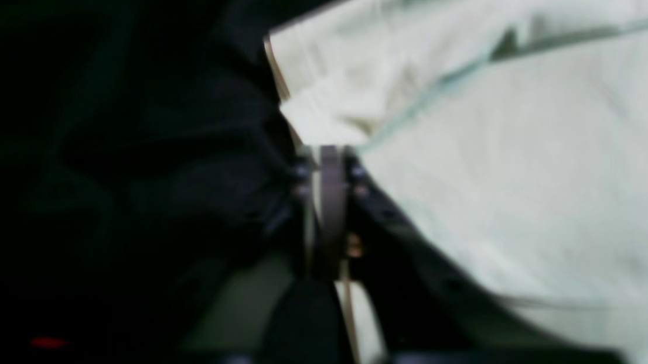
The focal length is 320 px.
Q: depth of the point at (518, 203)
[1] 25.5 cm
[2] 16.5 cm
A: [2] 16.5 cm
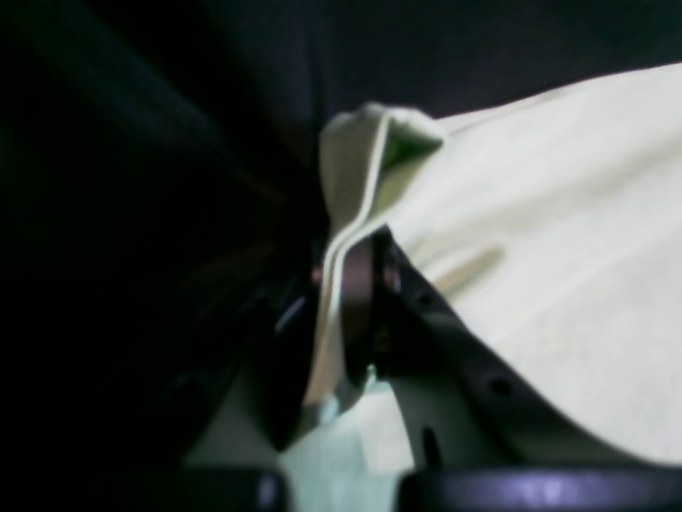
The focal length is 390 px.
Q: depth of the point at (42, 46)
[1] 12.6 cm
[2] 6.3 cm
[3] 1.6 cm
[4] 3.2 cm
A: [1] 12.6 cm
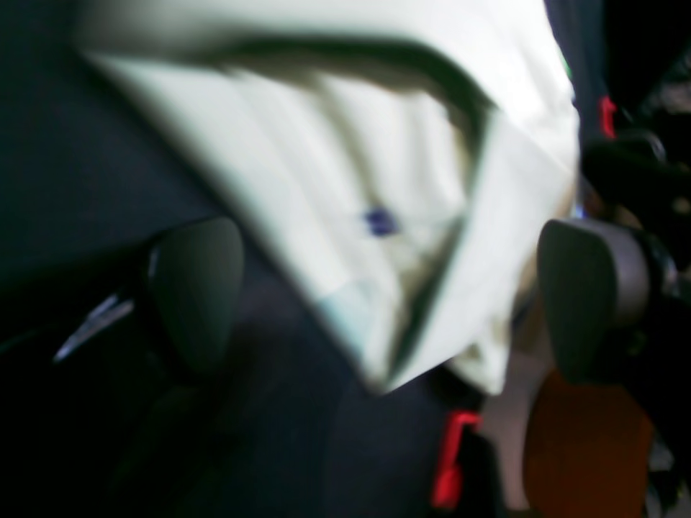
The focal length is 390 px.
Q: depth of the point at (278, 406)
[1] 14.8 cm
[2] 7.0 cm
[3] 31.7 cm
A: [1] 14.8 cm
